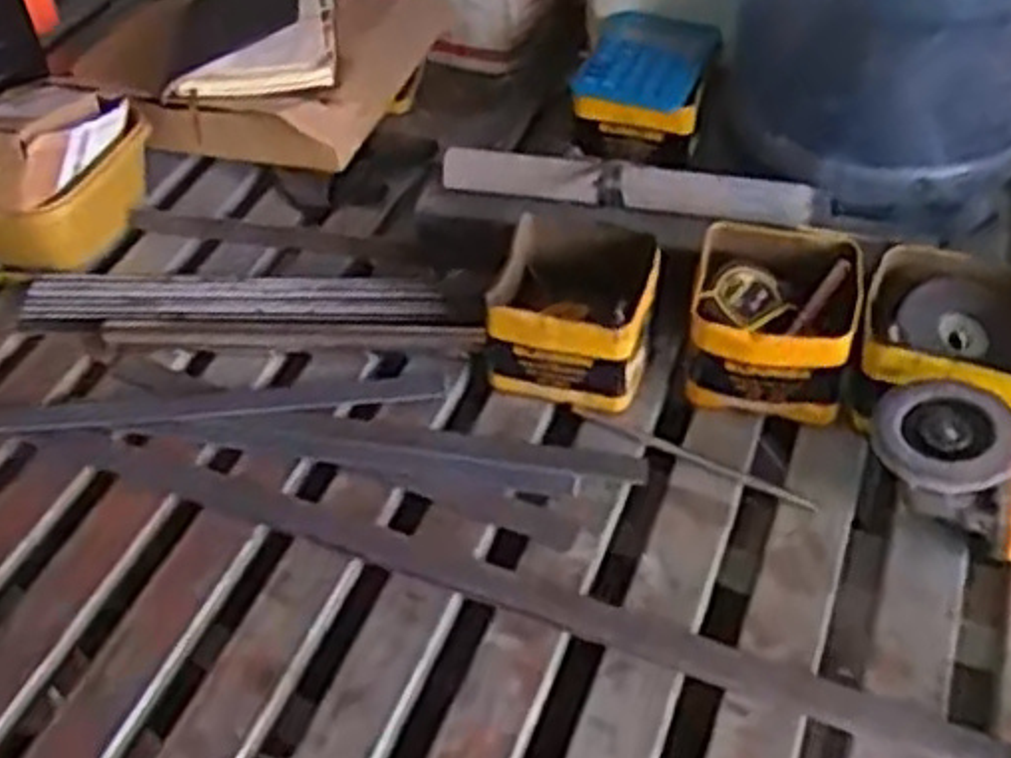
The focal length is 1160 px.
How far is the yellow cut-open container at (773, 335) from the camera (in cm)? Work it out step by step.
Edges: (788, 229), (757, 414)
Physical size ≈ 14.3 cm
Size in the image = √((788 - 757)² + (414 - 229)²) = 188 px
Distance = focal length × physical size / size in the image = 1160 × 14.3 / 188 = 88.2 cm
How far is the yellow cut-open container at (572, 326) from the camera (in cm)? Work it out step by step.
Edges: (583, 222), (553, 403)
Physical size ≈ 14.4 cm
Size in the image = √((583 - 553)² + (403 - 222)²) = 183 px
Distance = focal length × physical size / size in the image = 1160 × 14.4 / 183 = 91.3 cm
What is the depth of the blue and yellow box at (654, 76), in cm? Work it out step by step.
Edges: (573, 75), (701, 100)
Physical size ≈ 11.9 cm
Size in the image = √((701 - 573)² + (100 - 75)²) = 130 px
Distance = focal length × physical size / size in the image = 1160 × 11.9 / 130 = 106.2 cm
